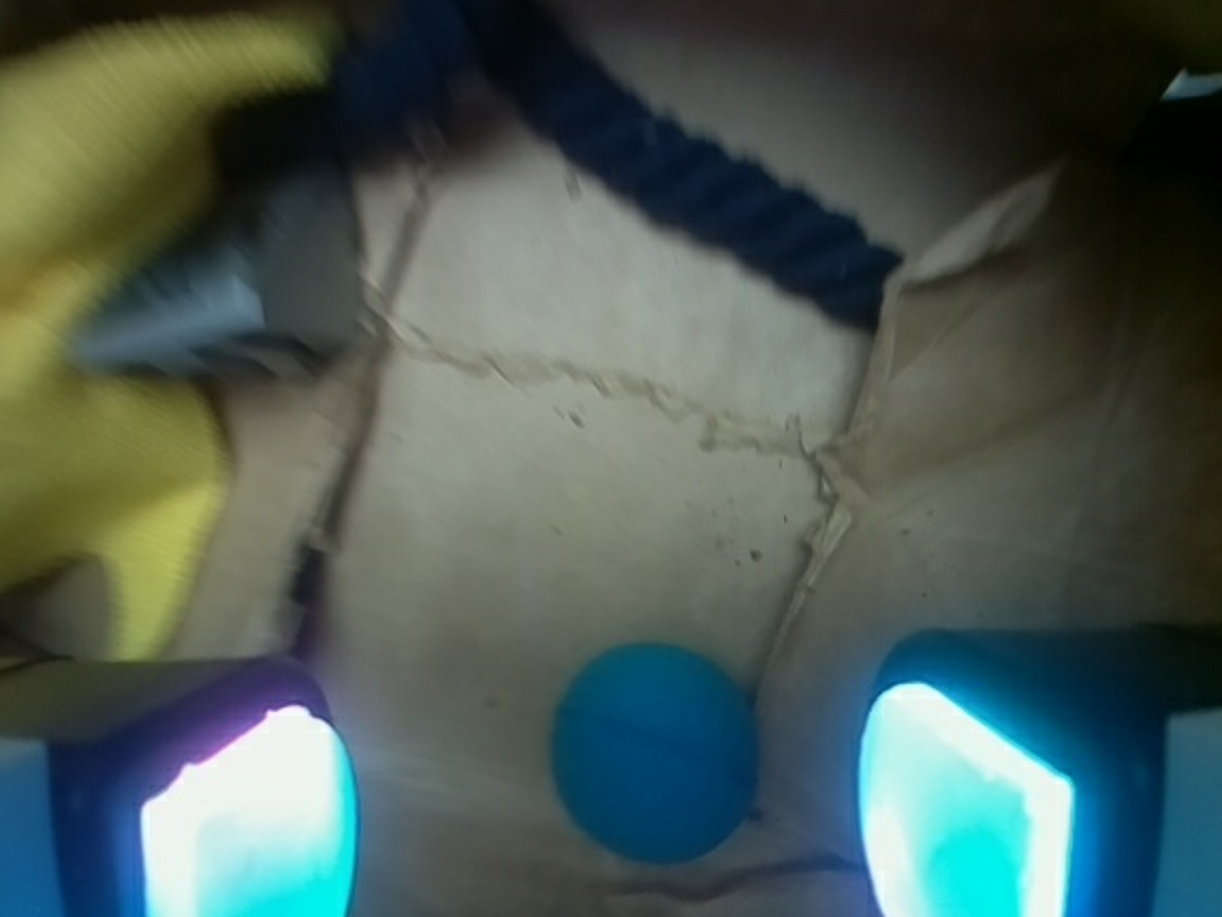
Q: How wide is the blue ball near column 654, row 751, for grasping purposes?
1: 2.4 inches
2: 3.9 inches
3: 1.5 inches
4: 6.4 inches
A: 3
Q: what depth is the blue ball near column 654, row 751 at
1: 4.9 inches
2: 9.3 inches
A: 1
